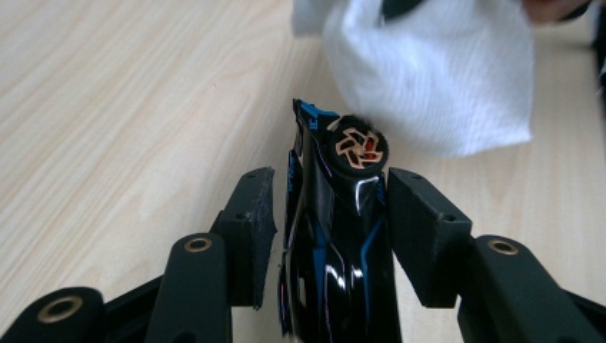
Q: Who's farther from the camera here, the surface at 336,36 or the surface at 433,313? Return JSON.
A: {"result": "surface at 433,313"}
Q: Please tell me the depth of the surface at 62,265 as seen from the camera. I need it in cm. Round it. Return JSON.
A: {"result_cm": 15}
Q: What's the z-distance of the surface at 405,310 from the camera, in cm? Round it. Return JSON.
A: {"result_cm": 15}
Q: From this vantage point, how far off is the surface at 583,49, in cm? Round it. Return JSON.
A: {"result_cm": 24}
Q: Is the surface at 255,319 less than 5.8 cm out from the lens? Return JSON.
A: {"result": false}
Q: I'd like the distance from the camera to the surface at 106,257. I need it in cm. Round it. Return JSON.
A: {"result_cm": 15}
